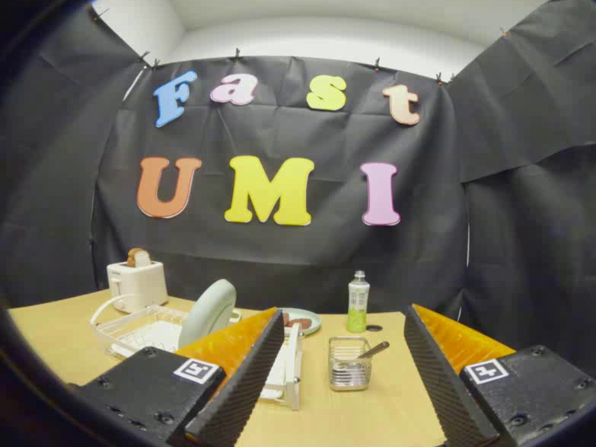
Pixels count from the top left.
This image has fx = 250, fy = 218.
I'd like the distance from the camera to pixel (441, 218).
about 93.9 centimeters
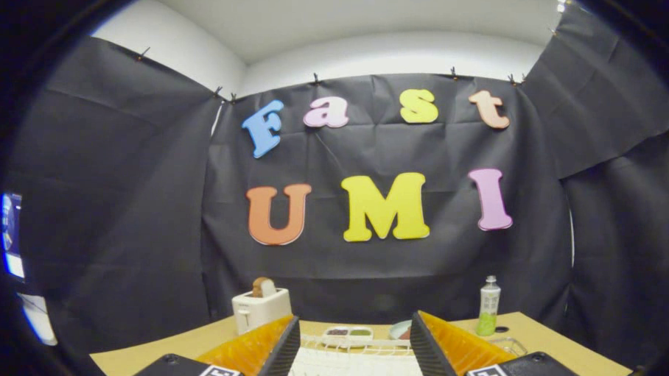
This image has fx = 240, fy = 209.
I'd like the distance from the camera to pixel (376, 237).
about 90.9 centimeters
